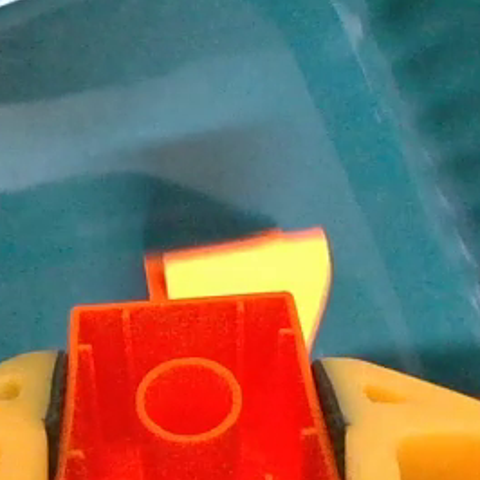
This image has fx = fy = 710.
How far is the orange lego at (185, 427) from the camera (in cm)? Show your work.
Physical span ≈ 2.6 cm
Edges: (62, 436), (321, 419)
Span in the image = √((321 − 62)² + (436 − 419)²) = 260 px
Depth = focal length × physical span / span in the image = 710 × 2.6 / 260 = 7.1 cm
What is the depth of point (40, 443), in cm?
6.8
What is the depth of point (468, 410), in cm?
7.4
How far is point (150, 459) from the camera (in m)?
0.078
